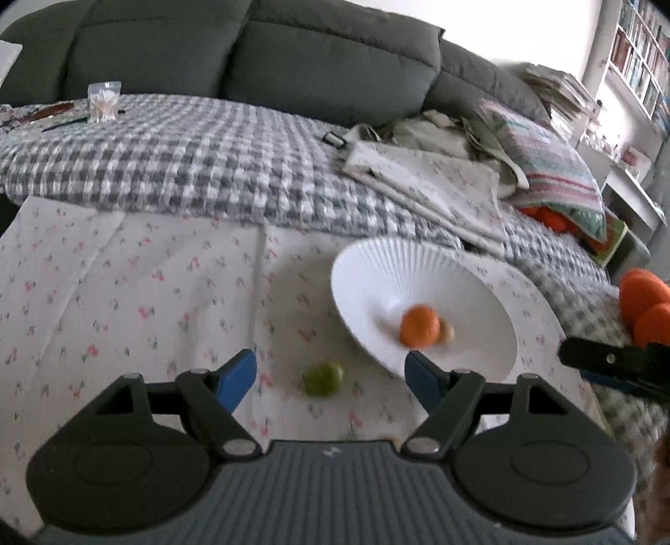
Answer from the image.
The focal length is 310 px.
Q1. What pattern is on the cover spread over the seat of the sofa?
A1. Grey and white checks

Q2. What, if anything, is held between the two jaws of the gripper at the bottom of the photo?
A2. Nothing

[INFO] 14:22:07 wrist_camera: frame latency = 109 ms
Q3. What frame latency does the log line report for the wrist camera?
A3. 109 ms

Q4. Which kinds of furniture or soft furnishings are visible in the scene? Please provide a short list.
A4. Sofa, cushions, tablecloth, bookshelf

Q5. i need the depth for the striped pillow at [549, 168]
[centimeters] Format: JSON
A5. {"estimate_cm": 55.7}

